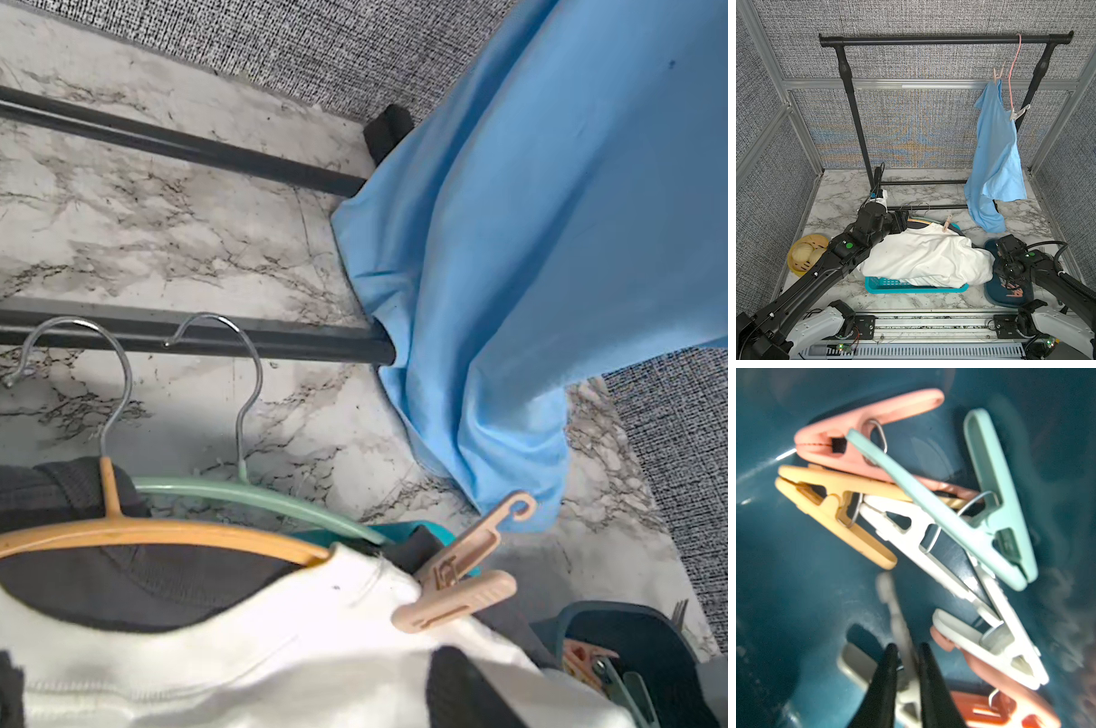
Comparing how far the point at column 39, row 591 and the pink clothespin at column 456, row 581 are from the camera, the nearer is the point at column 39, row 591.
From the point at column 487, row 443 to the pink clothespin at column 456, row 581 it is 0.207 m.
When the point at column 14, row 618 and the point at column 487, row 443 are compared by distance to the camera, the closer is the point at column 14, row 618.
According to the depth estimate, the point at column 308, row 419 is 0.442 m from the camera.
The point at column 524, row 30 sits 0.452 m from the camera.
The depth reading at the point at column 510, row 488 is 0.502 m.
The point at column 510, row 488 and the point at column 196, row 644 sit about 0.332 m from each other.
